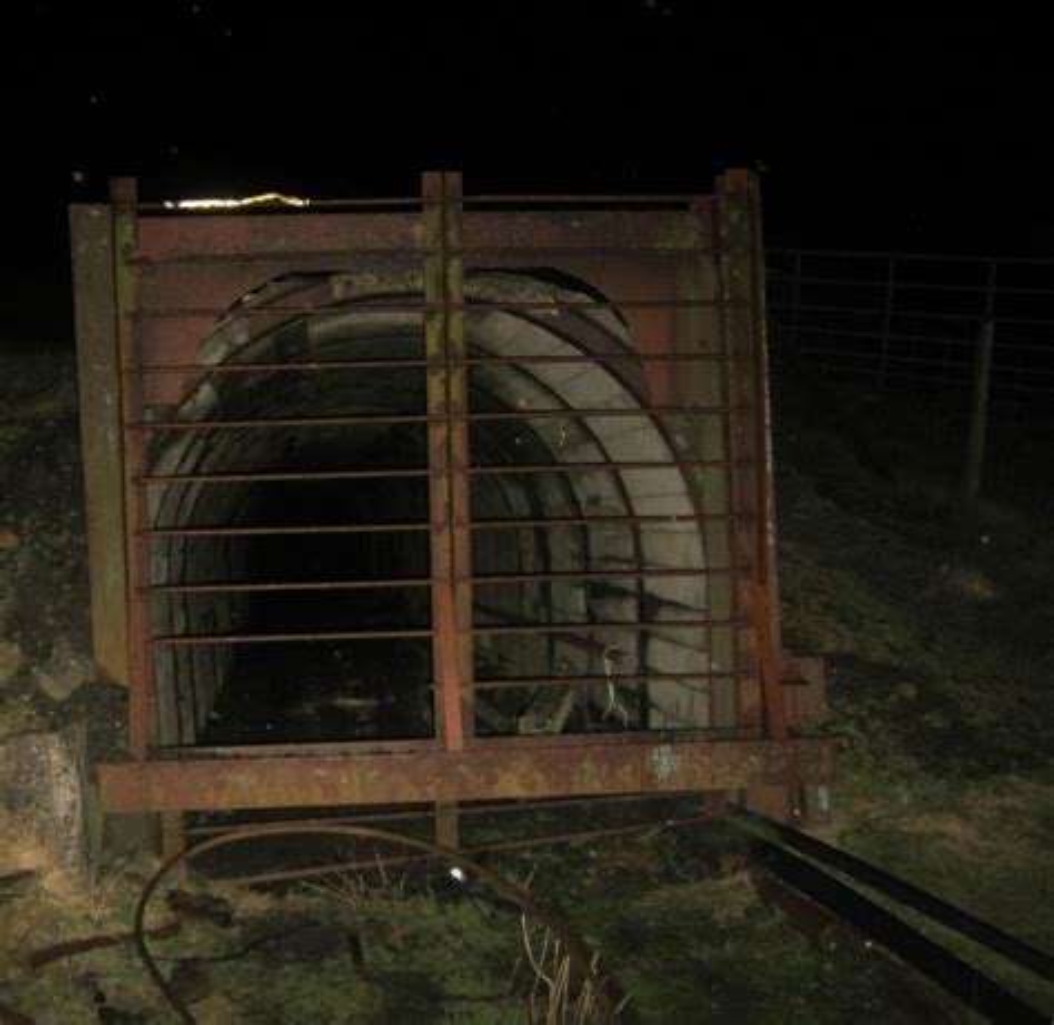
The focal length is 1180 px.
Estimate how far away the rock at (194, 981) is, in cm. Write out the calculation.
Opposite edges: (191, 957), (191, 1004)
Real size ≈ 20.3 cm
Size in the image = 1004 − 957 = 47 px
Distance = focal length × real size / size in the image = 1180 × 20.3 / 47 = 509.7 cm
